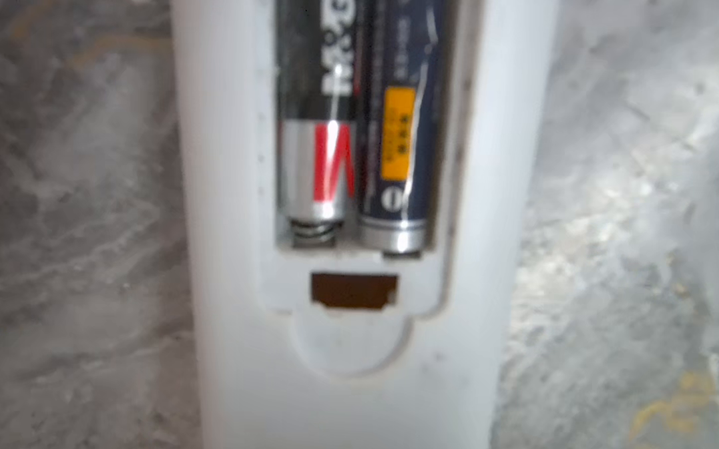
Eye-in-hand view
the surface at 615,351 camera distance:
0.087 m.
camera proximity the surface at 664,335 vs the surface at 296,271:
The surface at 296,271.
the surface at 320,217 range from camera:
0.061 m.
depth to the surface at 674,100:
0.077 m.
estimated depth of the surface at 545,268:
0.083 m.
the surface at 539,343 z distance from camera:
0.086 m.
estimated 3D distance, the surface at 545,268 to the surface at 539,343:
0.014 m.
